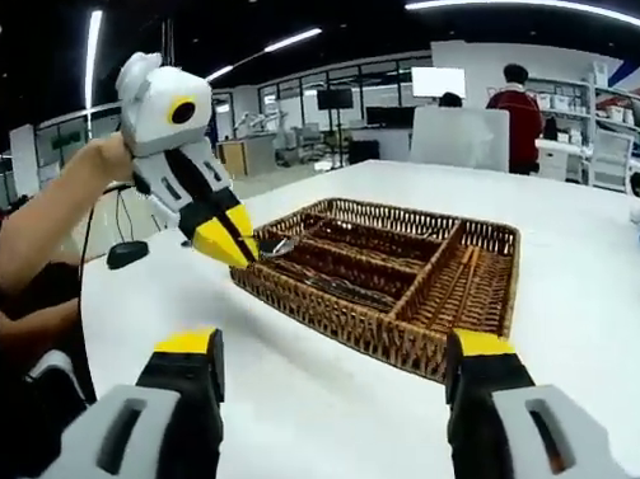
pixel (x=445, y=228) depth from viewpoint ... 15.0 in.
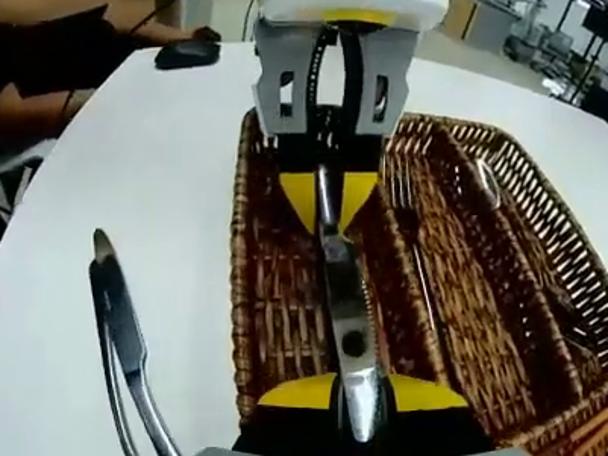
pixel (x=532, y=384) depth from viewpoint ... 5.6 in.
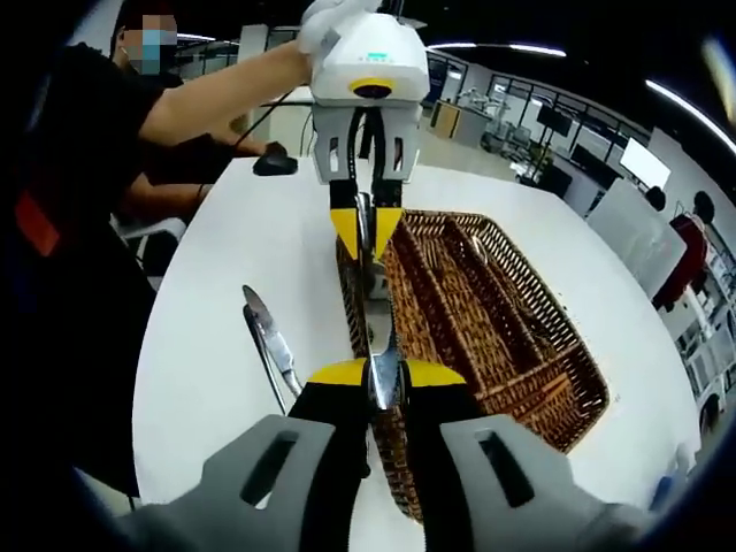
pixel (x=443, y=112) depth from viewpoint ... 155.3 in.
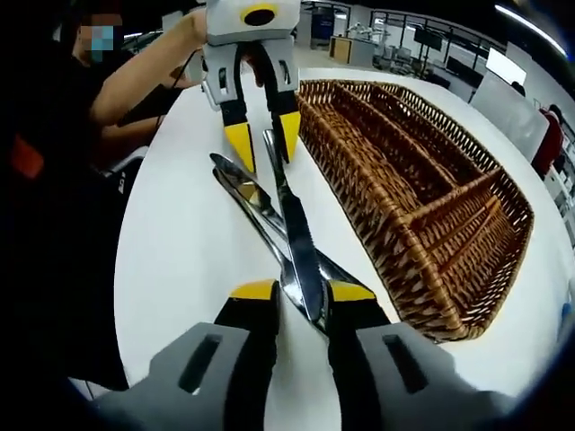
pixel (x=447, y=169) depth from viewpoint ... 7.5 in.
